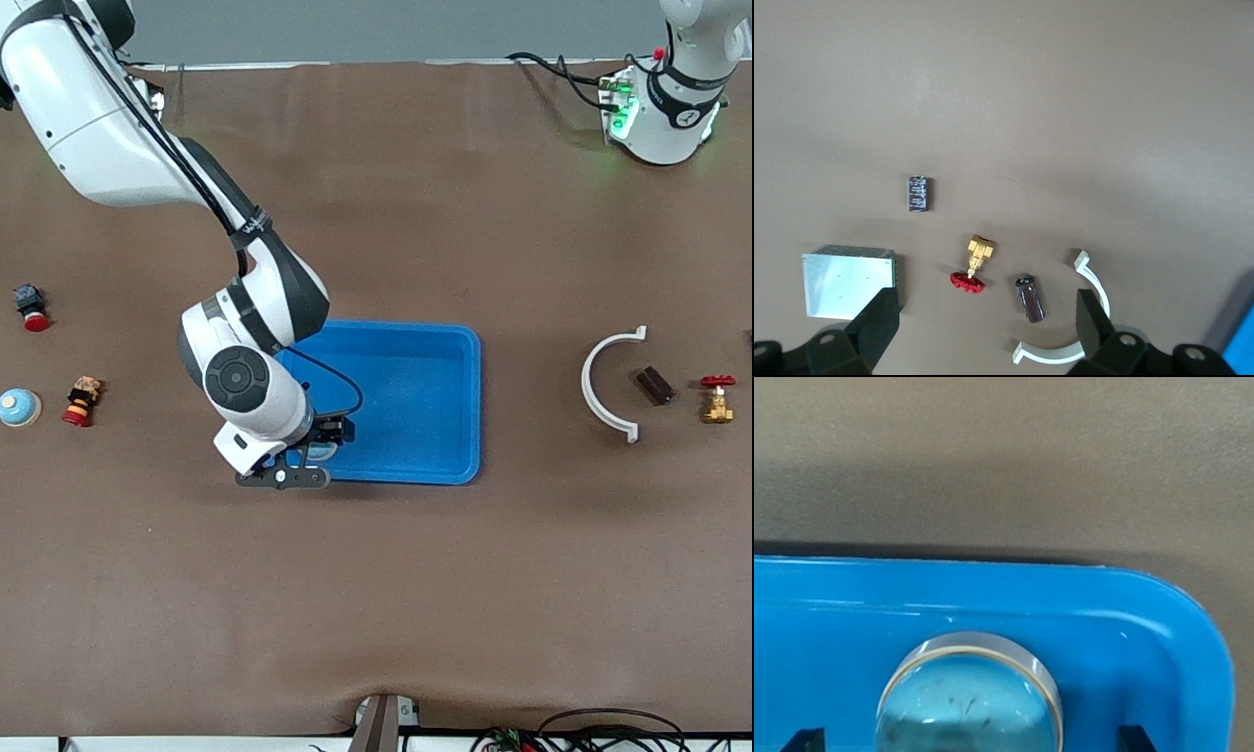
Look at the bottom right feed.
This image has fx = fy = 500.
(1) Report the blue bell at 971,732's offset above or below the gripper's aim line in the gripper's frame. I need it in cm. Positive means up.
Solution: 1.3
